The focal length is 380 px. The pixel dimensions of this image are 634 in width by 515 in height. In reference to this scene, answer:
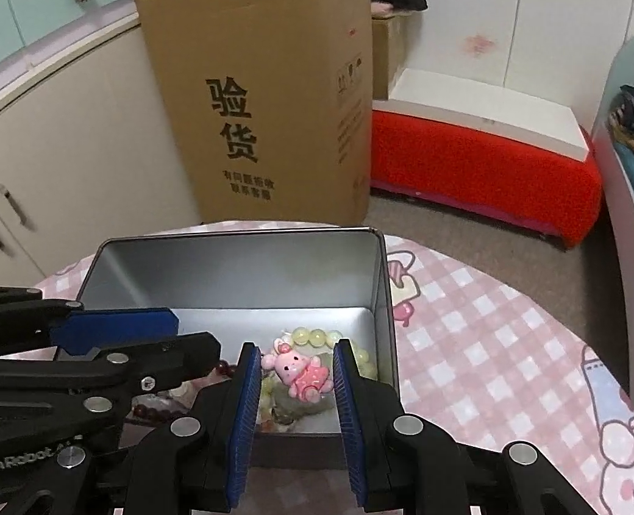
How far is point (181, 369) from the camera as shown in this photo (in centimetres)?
11.8

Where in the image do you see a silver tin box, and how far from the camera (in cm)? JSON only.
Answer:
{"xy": [154, 262], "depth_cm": 18.8}

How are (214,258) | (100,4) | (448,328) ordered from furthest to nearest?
(100,4) → (448,328) → (214,258)

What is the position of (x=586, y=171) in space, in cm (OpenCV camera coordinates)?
(79.6, -25.5, 88.3)

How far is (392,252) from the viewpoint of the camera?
9.73 inches

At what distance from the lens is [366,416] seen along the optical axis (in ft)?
0.27

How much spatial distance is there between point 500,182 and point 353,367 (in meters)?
1.12

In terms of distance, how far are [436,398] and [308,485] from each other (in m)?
0.08

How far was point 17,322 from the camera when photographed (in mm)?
109

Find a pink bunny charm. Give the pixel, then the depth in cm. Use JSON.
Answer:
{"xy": [300, 372], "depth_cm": 11.9}

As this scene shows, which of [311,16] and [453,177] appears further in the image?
[453,177]

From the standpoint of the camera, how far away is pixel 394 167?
3.800 ft

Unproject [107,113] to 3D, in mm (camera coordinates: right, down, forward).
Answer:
(-467, -332, 713)

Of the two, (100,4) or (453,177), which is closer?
(100,4)

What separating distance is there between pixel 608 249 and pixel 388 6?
1144 millimetres

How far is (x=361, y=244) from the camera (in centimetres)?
17.5

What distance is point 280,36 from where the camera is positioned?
1.986 feet

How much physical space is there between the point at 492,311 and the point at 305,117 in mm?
632

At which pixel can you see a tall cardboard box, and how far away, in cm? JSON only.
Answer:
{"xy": [263, 92], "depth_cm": 72.2}

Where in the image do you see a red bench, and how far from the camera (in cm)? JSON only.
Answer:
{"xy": [476, 164], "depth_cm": 103.4}

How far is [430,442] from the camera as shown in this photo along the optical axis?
7.1cm
